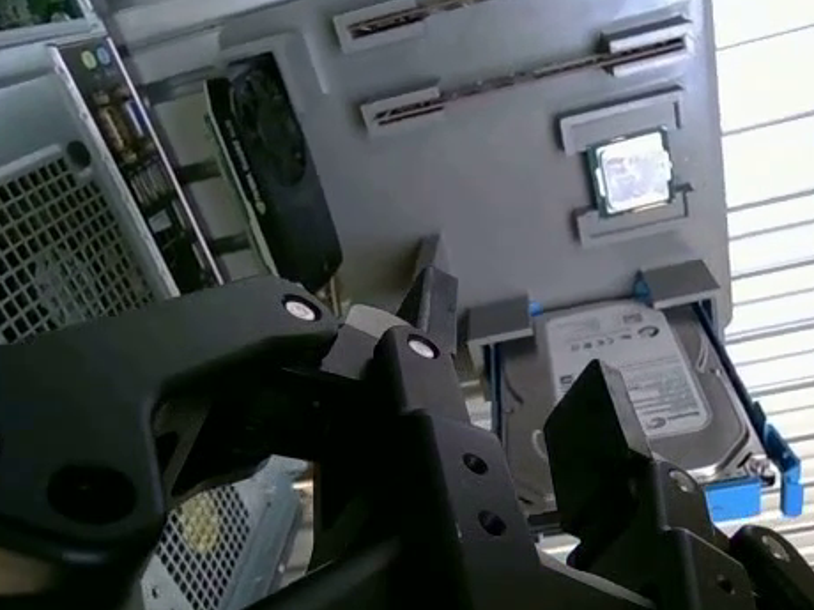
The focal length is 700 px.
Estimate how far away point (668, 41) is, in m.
0.293
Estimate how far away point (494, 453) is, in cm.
9.3
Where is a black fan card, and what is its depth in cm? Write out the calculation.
Location: (275, 144)
Edges: (235, 65), (320, 288)
Size in the image = √((320 - 235)² + (288 - 65)²) = 239 px
Physical size ≈ 9.3 cm
Depth = focal length × physical size / size in the image = 700 × 9.3 / 239 = 27.2 cm
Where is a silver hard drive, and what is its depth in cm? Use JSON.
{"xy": [646, 391], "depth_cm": 29.9}
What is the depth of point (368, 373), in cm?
10.7
